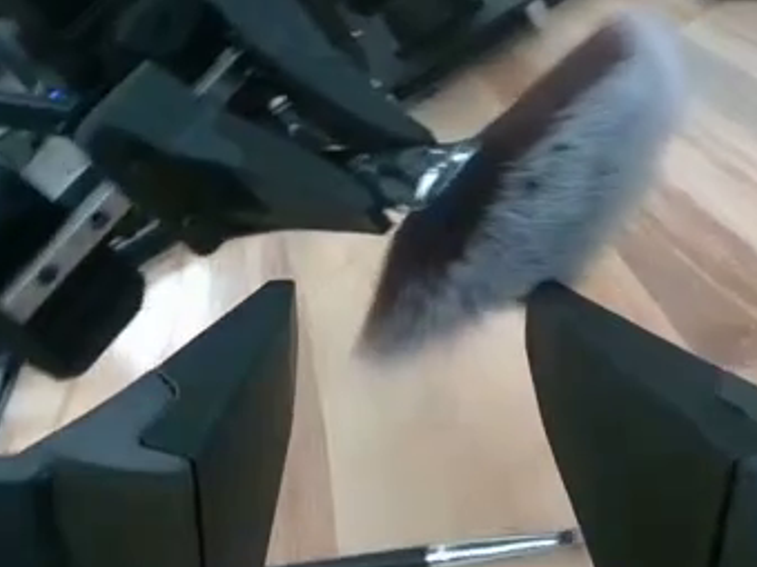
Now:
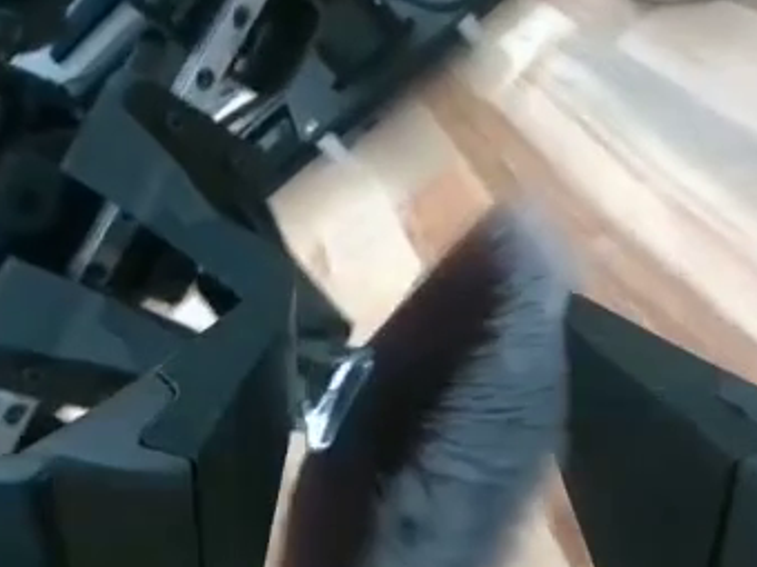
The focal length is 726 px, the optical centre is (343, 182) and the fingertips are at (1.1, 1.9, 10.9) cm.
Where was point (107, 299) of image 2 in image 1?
[223, 113]
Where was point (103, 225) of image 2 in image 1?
[221, 67]
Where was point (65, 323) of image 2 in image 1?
[182, 125]
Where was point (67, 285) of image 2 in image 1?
[190, 95]
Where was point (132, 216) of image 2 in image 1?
[254, 56]
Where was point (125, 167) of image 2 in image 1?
[259, 6]
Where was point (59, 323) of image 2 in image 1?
[176, 124]
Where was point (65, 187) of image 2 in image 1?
[201, 20]
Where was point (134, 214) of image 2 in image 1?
[259, 50]
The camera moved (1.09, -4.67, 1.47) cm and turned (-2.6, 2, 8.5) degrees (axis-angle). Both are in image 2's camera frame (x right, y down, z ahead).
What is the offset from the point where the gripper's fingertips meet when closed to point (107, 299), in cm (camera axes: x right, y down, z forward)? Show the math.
Match in image 1: (223, 113)
Lens distortion: small
Corrected for the turn = (223, 113) rotated by (2.6, -2, -8.5) degrees = (185, 100)
Disparity in y = 100 - 299 = -199 px
Pixels from centre = 100 - 182 = -82 px
Depth = (focal length * move down - pixels from centre * move ahead) / disparity = (726 * (-4.67) - (-82) * 1.47) / (-199) = (-3390.42 - (-120.54)) / (-199) = -3269.88 / (-199) = 16.4 cm
Right of the camera = (x - centre x) * depth / focal length = (107 - 343) * 16.4 / 726 = -5.3 cm
Down from the camera = (y - centre y) * depth / focal length = (299 - 182) * 16.4 / 726 = 2.6 cm
From the fingertips = (right, down, depth) - fingertips = (-5.3, 2.6, 16.4) - (1.1, 1.9, 10.9) = (-6.4, 0.7, 5.5) cm
Between the fingers? no
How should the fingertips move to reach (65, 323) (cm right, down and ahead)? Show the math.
Match in image 1: (182, 125)
Lens distortion: small
Corrected for the turn = (182, 125) rotated by (2.6, -2, -8.5) degrees = (145, 118)
Disparity in y = 118 - 323 = -205 px
Pixels from centre = 118 - 182 = -64 px
Depth = (focal length * move down - pixels from centre * move ahead) / disparity = (726 * (-4.67) - (-64) * 1.47) / (-205) = (-3390.42 - (-94.08)) / (-205) = -3296.34 / (-205) = 16.1 cm
Right of the camera = (x - centre x) * depth / focal length = (65 - 343) * 16.1 / 726 = -6.2 cm
Down from the camera = (y - centre y) * depth / focal length = (323 - 182) * 16.1 / 726 = 3.1 cm
From the fingertips = (right, down, depth) - fingertips = (-6.2, 3.1, 16.1) - (1.1, 1.9, 10.9) = (-7.3, 1.2, 5.2) cm
Between the fingers? no
